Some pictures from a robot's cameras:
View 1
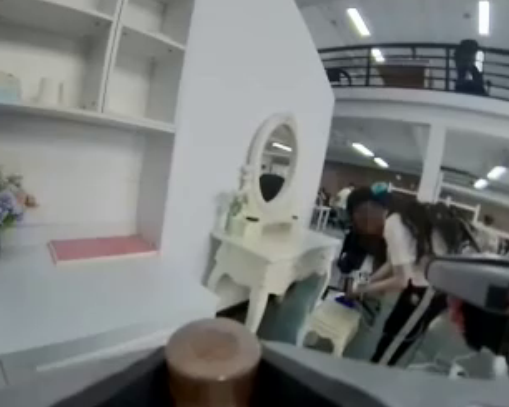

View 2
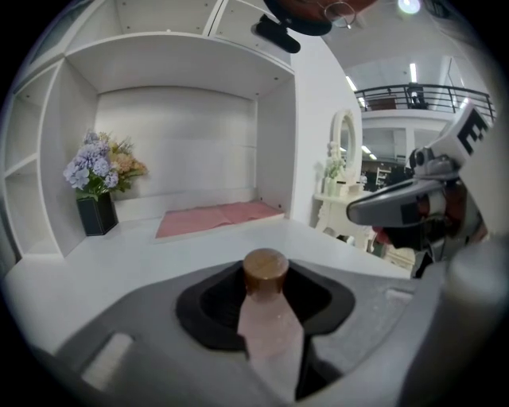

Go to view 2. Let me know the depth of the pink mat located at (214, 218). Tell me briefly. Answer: Approximately 35.2 cm.
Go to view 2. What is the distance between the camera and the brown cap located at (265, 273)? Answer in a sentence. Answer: The camera is 7.8 cm from the brown cap located at (265, 273).
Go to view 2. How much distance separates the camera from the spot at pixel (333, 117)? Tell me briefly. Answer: About 82.9 cm from the camera.
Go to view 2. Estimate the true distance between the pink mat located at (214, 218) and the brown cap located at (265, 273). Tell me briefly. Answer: Around 30.8 cm, point to point.
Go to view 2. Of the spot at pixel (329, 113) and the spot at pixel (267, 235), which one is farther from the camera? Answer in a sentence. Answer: The spot at pixel (329, 113) sits farther back.
